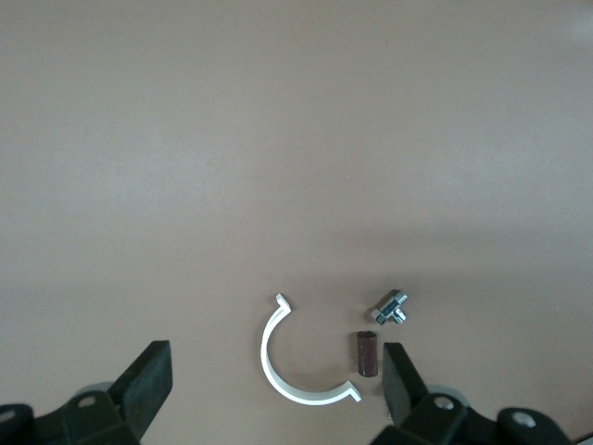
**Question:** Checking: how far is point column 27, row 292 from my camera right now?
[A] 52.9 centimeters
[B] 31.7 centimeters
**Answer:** [A]

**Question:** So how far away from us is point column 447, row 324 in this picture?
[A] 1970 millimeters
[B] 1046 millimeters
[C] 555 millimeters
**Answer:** [C]

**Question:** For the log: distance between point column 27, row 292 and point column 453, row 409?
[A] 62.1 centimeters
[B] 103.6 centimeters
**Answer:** [A]

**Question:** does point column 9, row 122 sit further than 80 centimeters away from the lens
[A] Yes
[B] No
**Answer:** [B]

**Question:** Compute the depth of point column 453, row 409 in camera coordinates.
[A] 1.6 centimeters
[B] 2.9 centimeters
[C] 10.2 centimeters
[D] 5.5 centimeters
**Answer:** [C]

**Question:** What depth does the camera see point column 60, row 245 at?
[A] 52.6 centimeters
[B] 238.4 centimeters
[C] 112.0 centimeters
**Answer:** [A]

